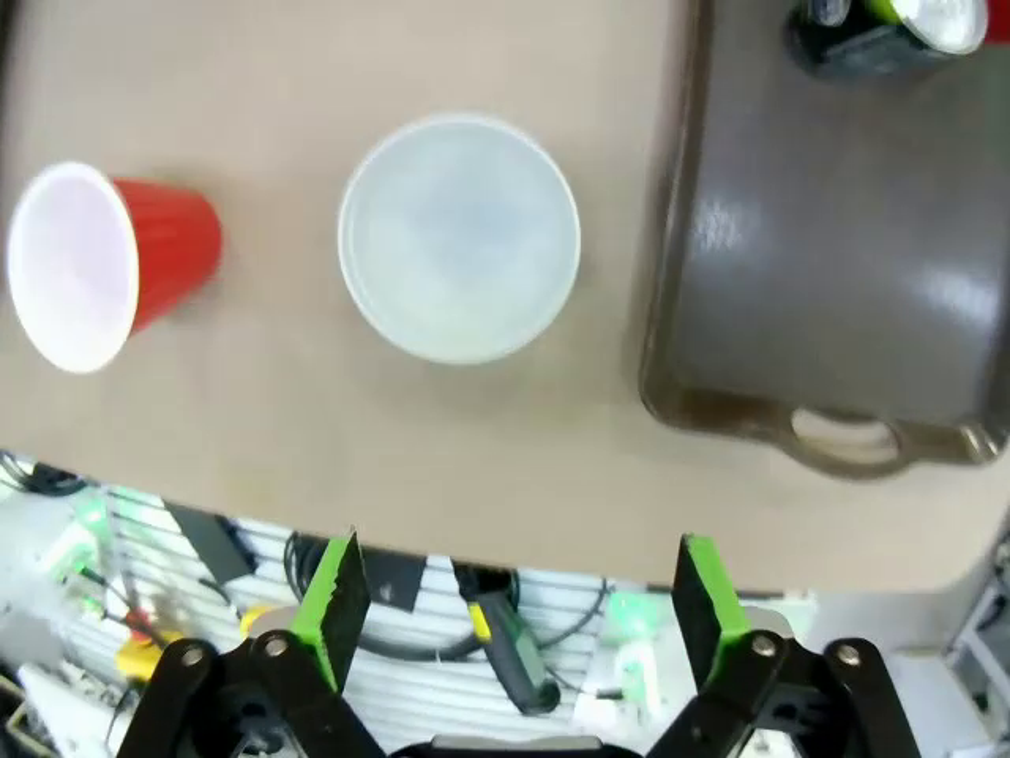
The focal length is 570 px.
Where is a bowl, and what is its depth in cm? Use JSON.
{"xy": [460, 237], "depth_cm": 29.7}
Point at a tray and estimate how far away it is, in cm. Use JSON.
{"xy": [821, 270], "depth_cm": 28.9}
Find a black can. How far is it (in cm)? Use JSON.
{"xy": [884, 27], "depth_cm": 16.2}
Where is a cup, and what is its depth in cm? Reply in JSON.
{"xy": [103, 261], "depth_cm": 21.1}
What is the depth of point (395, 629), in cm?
58.2
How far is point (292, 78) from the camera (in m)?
0.275
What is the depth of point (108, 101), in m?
0.279
